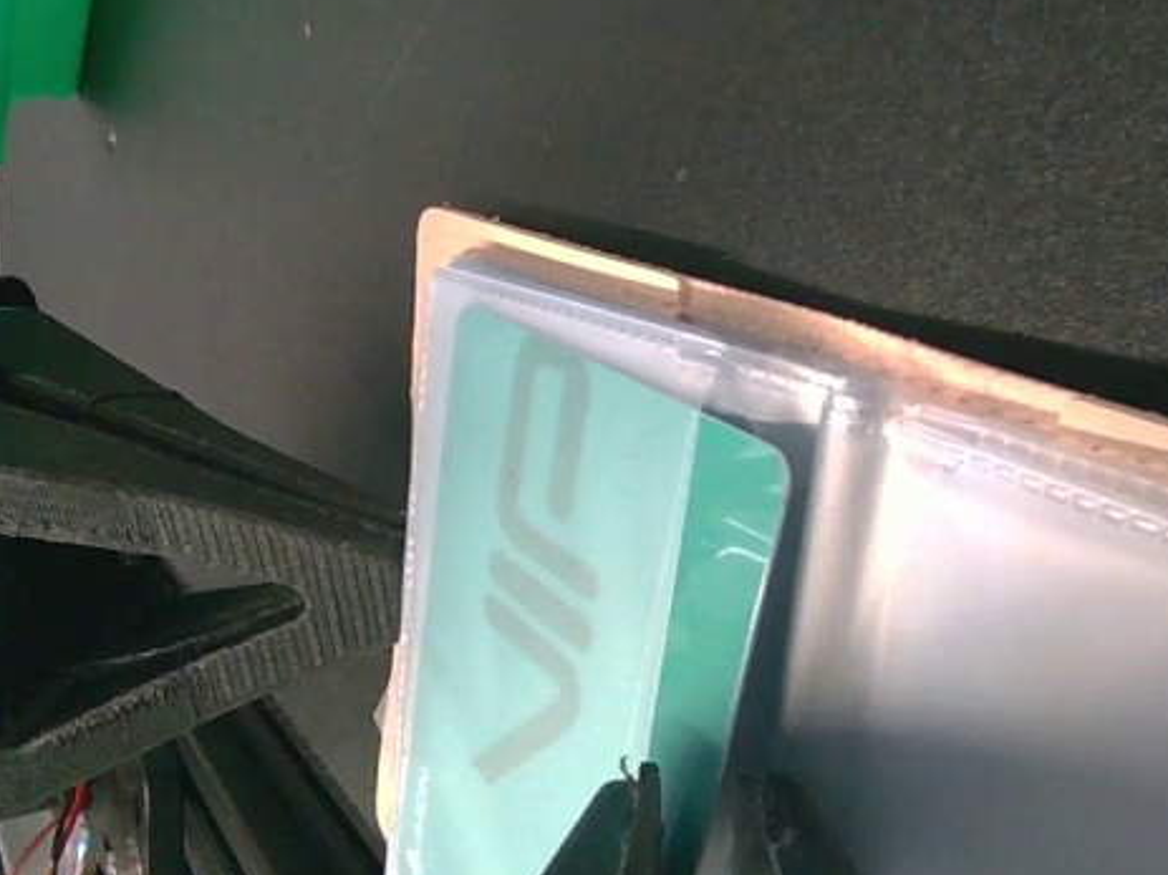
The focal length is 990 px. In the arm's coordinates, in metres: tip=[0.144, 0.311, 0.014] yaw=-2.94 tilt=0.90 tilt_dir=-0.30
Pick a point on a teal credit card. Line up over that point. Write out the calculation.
Teal credit card: pixel (584, 611)
Going straight down, the gripper lands at: (709, 826)
Error right in the picture ~ -0.020 m
Error up in the picture ~ 0.018 m
Picture right, in the arm's axes = (cos(yaw), sin(yaw)) = (cos(-2.94), sin(-2.94)) = (-0.980, -0.200)
Picture up, in the arm's axes = (-sin(yaw), cos(yaw)) = (0.200, -0.980)
Move = error right * picture right + error up * picture up = -0.020 * (-0.980, -0.200) + 0.018 * (0.200, -0.980) = (0.023, -0.014) m
Target = tip + move = (0.144, 0.311) + (0.023, -0.014) = (0.167, 0.297) m
Distance to move = sqrt(0.023**2 + (-0.014)**2) = 0.027 m
Lined up before moving (within 0.02 m)? 0.027 >= 0.02, so no
